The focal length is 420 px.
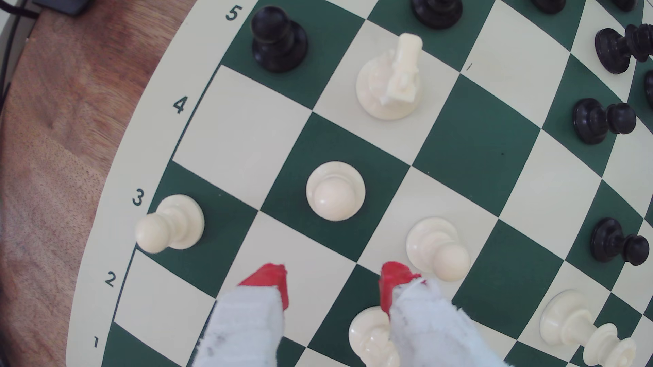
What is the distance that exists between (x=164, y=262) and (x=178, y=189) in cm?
2.8

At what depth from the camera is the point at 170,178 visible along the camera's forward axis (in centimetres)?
13.6

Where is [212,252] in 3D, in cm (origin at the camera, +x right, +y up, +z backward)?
(-4.5, -2.1, -13.8)

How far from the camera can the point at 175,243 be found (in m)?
0.131

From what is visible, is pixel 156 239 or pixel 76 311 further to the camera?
pixel 76 311

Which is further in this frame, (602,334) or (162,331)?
(162,331)

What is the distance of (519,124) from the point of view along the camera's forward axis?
0.137 m

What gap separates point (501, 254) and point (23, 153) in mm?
209

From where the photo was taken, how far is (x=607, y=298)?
0.476 ft

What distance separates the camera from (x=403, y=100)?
3.92 inches

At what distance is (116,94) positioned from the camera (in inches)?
5.28

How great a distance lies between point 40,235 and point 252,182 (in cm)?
10.8

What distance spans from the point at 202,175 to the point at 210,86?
0.031m

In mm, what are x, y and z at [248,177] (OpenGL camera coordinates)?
(-31, 5, -137)

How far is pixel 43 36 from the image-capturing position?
12.9 centimetres

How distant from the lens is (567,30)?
134mm

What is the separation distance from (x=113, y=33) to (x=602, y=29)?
20.4 centimetres

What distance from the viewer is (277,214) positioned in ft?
0.452

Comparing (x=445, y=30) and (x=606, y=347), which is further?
(x=445, y=30)

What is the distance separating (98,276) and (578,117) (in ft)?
0.650

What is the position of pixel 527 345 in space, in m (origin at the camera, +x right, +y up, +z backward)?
(0.075, -0.063, -0.145)
